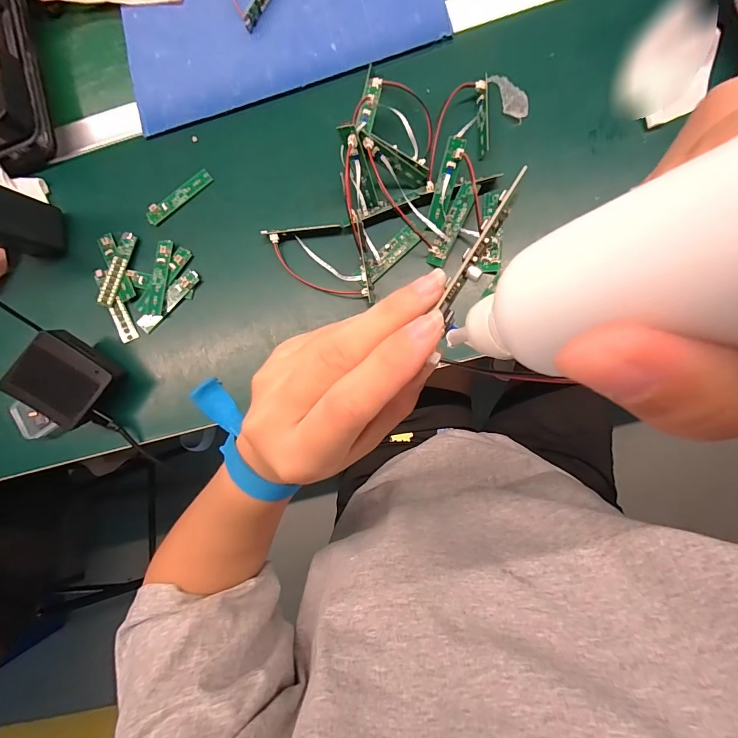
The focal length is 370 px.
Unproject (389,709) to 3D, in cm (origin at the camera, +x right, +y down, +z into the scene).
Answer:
(1.0, 17.4, 19.0)

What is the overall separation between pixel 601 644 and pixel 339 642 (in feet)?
0.469

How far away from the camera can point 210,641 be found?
237 millimetres

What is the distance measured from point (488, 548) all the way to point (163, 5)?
2.191ft

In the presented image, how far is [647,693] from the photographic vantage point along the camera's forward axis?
0.585 ft

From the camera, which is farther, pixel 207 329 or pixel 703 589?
pixel 207 329

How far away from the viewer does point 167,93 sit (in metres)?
0.428

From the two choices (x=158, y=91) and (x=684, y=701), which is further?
(x=158, y=91)

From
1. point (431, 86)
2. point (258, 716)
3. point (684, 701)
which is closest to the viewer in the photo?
point (684, 701)

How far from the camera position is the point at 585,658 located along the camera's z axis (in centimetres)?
19.6

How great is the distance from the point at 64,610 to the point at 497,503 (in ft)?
4.496

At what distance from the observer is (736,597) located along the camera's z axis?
182mm

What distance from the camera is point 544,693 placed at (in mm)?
180

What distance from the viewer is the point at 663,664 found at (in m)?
0.186

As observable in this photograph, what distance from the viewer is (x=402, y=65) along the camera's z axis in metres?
0.403

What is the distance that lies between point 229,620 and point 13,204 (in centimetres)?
44.2

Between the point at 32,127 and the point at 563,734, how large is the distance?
0.669 meters

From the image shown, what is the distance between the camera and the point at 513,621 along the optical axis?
215mm

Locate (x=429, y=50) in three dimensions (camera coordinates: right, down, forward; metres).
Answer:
(0.066, -0.346, 0.404)

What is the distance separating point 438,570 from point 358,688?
78mm

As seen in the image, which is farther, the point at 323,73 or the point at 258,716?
the point at 323,73

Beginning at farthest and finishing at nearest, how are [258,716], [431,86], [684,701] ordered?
[431,86], [258,716], [684,701]

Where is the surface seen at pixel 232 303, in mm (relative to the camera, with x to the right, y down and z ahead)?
(-149, -72, 406)
